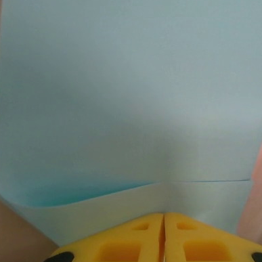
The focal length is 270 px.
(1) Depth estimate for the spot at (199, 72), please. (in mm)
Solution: around 81 millimeters
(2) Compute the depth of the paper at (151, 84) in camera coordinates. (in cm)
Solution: around 7.4 centimeters
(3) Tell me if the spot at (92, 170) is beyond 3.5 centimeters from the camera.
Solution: yes
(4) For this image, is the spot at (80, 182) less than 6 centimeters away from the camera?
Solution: no
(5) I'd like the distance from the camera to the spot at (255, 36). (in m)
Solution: around 0.089 meters
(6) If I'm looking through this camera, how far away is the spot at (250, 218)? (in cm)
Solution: around 12.3 centimeters
